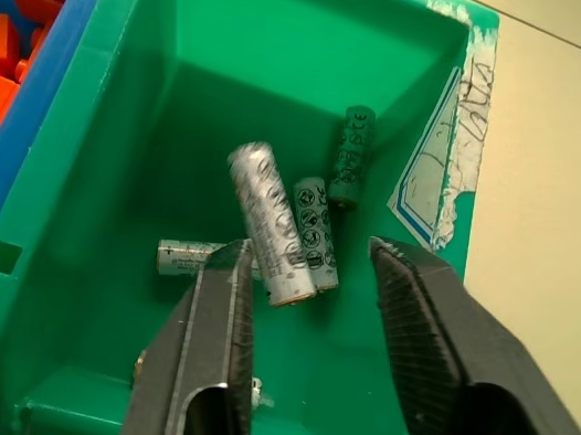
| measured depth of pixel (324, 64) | 7.3 in |
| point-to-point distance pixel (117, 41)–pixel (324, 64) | 3.7 in |
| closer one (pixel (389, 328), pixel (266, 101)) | pixel (389, 328) |
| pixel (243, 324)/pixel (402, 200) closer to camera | pixel (243, 324) |
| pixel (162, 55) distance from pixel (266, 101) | 2.1 in |
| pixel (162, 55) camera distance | 6.6 in |
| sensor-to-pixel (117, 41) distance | 4.5 in |
